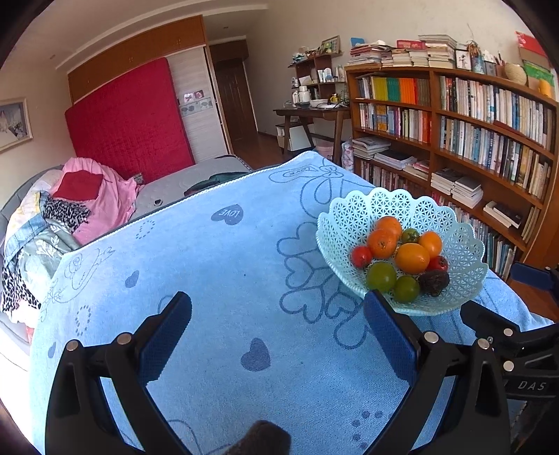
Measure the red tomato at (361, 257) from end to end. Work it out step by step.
Physical size ≈ 2.7 cm
Endpoints: (361, 245), (361, 268)
Size in the image = 268 − 245 = 23 px
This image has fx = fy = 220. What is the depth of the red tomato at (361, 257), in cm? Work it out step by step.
Distance from the camera = focal length × physical size / size in the image = 220 × 2.7 / 23 = 25.8 cm
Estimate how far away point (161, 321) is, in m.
0.078
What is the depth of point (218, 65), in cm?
397.6
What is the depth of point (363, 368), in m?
0.162
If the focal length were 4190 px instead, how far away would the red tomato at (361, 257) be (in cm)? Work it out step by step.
Distance from the camera = focal length × physical size / size in the image = 4190 × 2.7 / 23 = 491.9 cm
